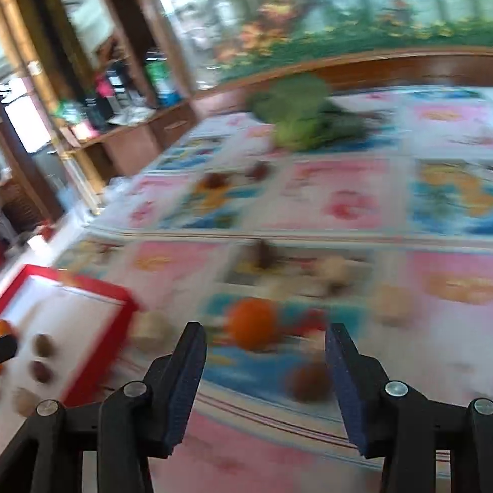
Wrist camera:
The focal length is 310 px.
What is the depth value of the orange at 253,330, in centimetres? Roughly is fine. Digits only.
18

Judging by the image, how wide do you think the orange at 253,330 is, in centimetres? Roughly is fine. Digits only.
3

